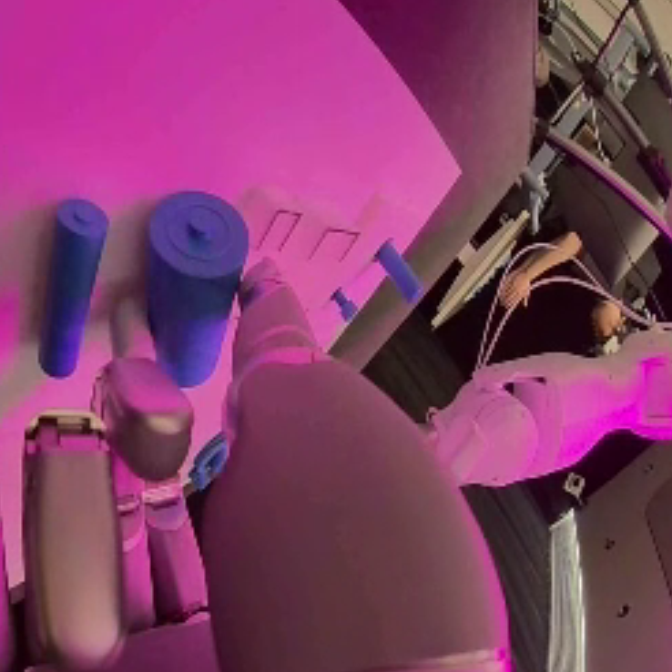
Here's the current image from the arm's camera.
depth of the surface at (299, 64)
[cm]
About 11.5 centimetres from the camera.
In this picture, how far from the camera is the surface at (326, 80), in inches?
Roughly 5.1 inches.
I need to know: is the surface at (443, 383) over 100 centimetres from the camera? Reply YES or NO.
YES
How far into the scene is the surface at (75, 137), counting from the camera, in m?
Looks like 0.069 metres.
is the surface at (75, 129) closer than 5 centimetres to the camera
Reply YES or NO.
NO
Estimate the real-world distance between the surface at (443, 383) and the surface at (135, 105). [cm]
Straight line: 237.6 centimetres.
